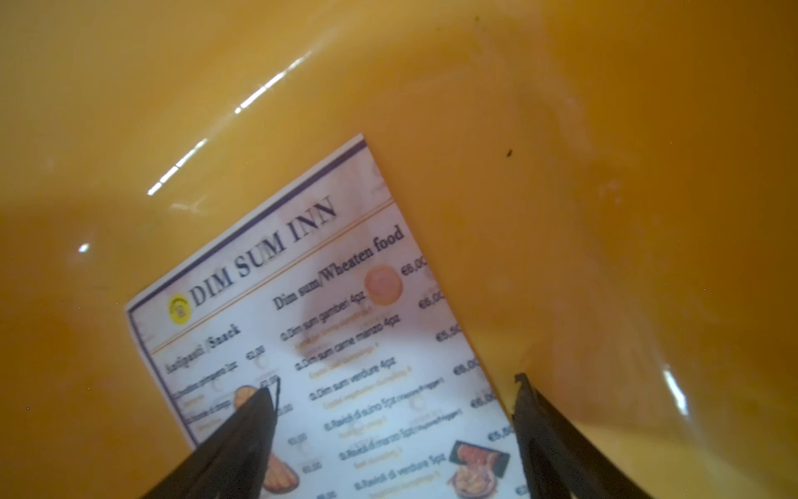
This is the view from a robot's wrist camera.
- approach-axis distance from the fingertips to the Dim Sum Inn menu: 24 mm
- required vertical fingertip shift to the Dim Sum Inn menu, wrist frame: up: 23 mm
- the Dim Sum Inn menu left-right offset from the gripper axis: left: 32 mm
